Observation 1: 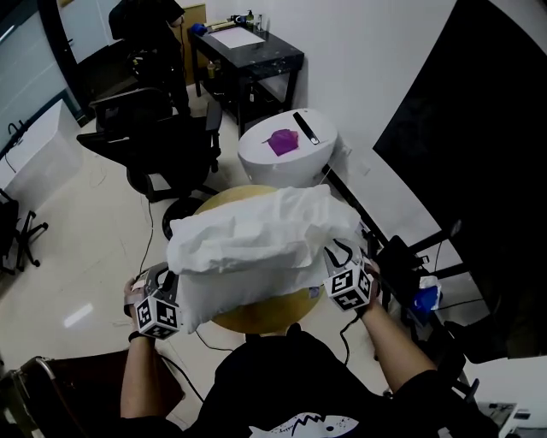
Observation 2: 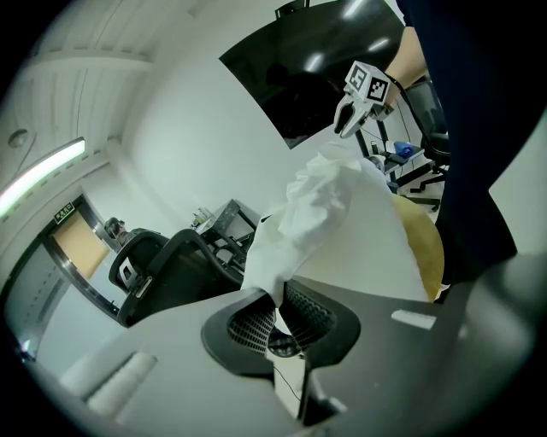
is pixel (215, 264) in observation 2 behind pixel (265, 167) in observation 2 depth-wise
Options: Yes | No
No
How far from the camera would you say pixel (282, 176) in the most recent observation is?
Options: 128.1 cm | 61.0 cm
128.1 cm
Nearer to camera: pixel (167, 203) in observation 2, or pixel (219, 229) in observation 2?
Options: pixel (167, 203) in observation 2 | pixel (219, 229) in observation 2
pixel (219, 229) in observation 2
